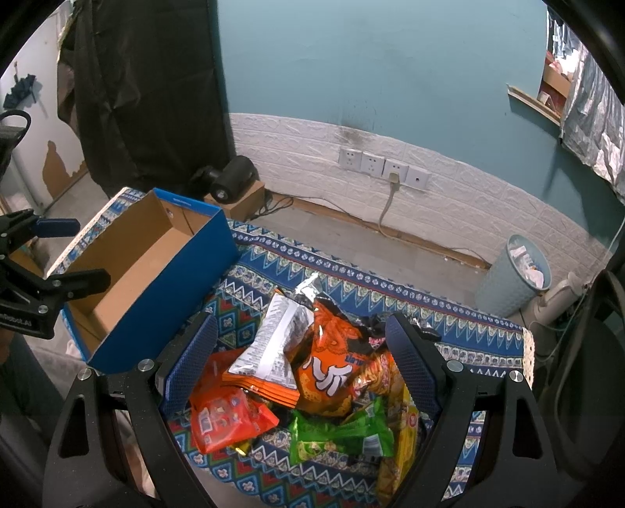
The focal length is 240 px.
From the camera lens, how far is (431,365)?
0.225 ft

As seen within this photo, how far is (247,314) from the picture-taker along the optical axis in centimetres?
36.2

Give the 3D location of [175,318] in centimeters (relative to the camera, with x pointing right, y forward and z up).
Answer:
(-19.7, 32.6, -10.1)

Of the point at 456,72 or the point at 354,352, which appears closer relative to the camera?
the point at 354,352

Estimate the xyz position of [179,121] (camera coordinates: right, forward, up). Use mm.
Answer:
(-439, 685, 468)

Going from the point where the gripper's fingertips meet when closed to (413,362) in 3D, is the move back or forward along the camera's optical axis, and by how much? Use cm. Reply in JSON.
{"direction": "back", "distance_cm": 5.1}

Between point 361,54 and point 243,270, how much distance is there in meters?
0.694

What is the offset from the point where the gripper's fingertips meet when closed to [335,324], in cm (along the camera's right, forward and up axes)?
(3.6, 13.4, -4.5)

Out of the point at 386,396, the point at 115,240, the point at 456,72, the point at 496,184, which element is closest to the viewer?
the point at 386,396

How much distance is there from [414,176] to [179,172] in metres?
0.869

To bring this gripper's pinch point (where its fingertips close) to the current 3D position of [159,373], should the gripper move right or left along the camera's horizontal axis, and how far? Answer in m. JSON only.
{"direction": "left", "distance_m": 0.049}

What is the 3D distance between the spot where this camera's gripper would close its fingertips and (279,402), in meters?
0.162

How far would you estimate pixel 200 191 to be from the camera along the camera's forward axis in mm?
948

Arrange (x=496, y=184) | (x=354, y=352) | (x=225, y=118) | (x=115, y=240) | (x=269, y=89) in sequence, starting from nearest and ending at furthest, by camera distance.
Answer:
(x=354, y=352), (x=115, y=240), (x=496, y=184), (x=269, y=89), (x=225, y=118)

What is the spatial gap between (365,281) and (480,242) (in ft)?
2.414

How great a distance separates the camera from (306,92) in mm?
700

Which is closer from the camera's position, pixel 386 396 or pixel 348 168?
pixel 386 396

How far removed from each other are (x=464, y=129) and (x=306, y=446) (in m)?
0.847

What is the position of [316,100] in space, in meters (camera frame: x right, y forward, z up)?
(0.049, 0.711, 0.524)

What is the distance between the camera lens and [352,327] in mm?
267

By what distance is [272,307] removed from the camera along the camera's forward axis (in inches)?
12.15

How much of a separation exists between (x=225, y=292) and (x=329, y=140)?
0.682 meters

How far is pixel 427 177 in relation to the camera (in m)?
0.733

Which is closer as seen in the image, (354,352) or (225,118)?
(354,352)

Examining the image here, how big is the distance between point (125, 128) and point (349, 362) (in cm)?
82.0

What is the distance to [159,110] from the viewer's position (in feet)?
1.931

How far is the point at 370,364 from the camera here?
0.286 m
